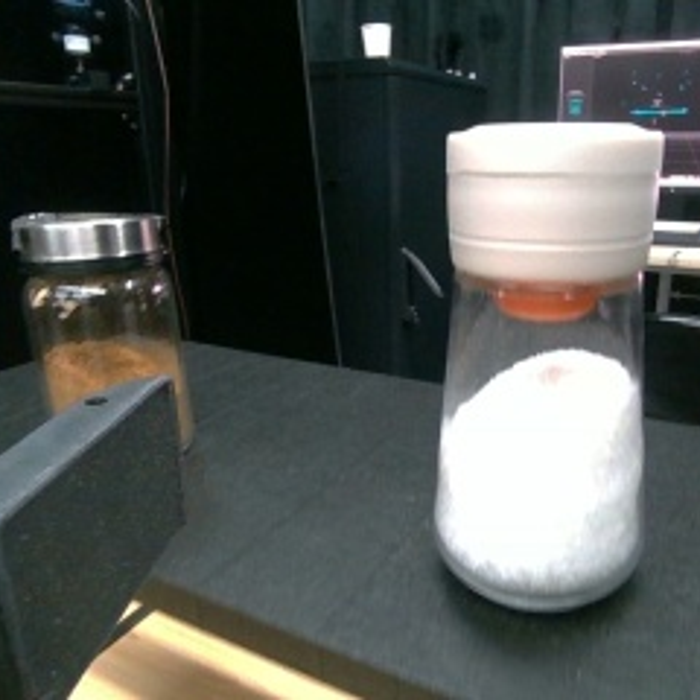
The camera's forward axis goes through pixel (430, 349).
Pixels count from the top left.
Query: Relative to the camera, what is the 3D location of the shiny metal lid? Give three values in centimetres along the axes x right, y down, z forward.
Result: [-15.4, -4.5, 25.5]
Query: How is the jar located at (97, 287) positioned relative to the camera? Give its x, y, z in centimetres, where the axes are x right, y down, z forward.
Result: [-13.8, -2.6, 26.2]
